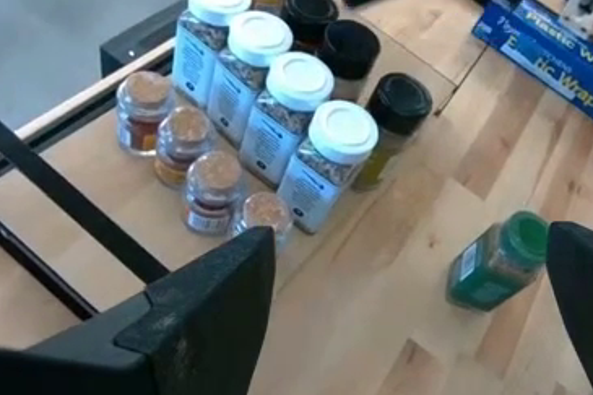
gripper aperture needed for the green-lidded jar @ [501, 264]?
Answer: Around 0.053 meters, I'd say.
